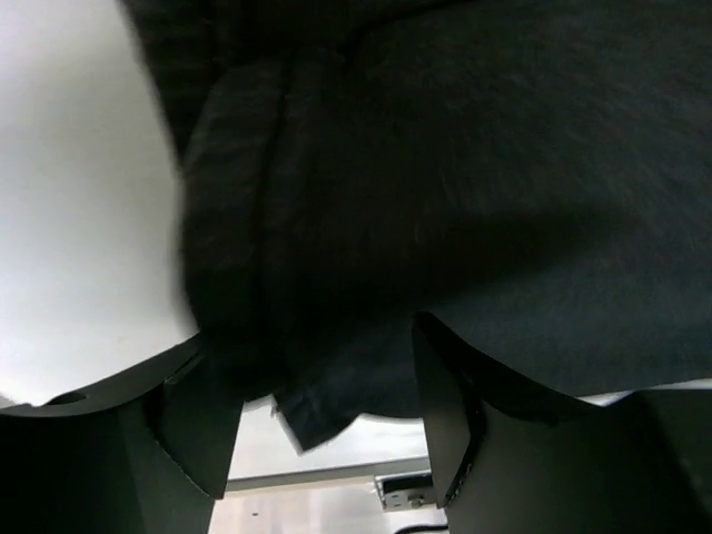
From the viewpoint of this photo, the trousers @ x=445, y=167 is 4in away.
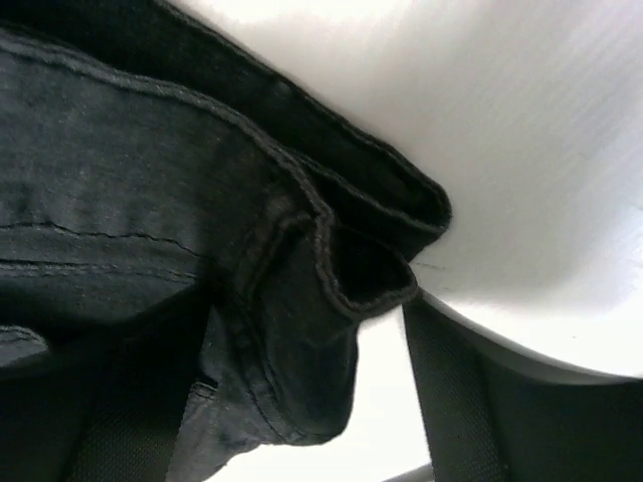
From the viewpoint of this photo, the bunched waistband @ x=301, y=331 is 4in away.
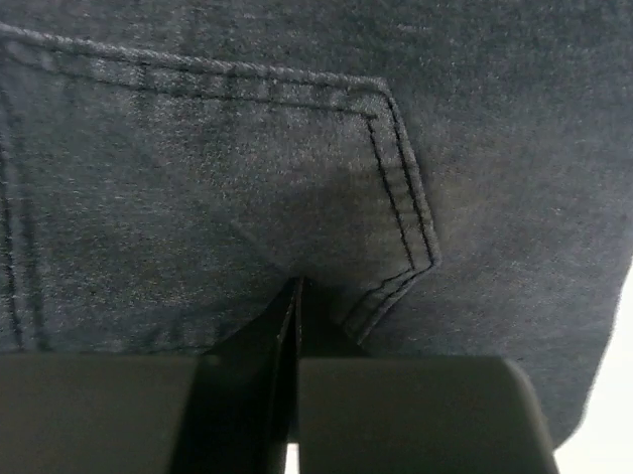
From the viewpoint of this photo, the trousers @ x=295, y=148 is 4in away.
